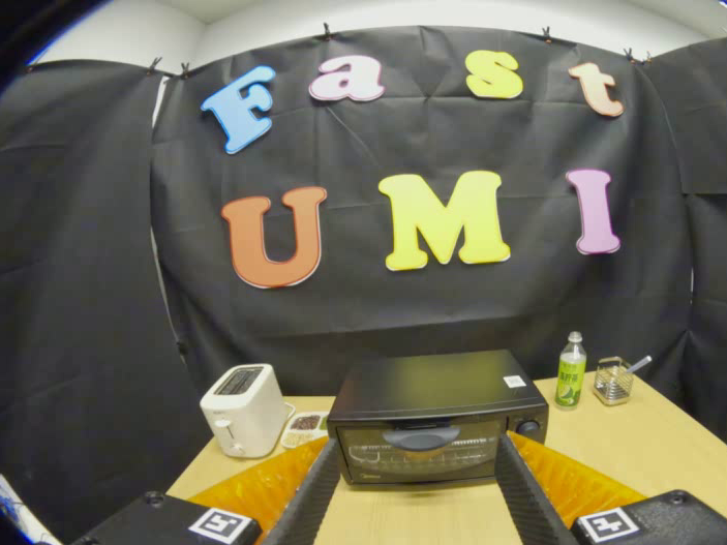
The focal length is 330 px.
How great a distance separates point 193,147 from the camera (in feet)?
3.235

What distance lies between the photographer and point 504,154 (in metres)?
0.857

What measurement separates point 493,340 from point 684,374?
79.6cm

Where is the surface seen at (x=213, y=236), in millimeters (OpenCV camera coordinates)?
(-479, -142, 977)

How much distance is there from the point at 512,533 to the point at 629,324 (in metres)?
0.858

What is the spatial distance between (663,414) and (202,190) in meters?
1.494

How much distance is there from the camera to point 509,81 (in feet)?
2.734

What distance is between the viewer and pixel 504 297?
862 millimetres

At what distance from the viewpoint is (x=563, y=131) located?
80.8 centimetres

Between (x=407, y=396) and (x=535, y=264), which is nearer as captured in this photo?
(x=407, y=396)

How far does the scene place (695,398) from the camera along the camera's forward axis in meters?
0.615

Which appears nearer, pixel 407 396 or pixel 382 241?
pixel 407 396

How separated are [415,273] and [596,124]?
846 millimetres

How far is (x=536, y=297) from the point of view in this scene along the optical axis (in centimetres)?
84.2

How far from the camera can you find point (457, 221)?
0.881 m

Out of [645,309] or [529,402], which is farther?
[645,309]

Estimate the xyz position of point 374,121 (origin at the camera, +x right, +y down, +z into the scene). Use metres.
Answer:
(0.013, -0.521, 0.903)

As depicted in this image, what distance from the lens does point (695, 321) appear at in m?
0.687

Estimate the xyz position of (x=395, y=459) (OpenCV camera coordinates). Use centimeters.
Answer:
(3.7, 31.6, 41.9)

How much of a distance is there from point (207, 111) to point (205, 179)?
1.102 ft

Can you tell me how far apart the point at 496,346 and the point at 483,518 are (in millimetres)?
603
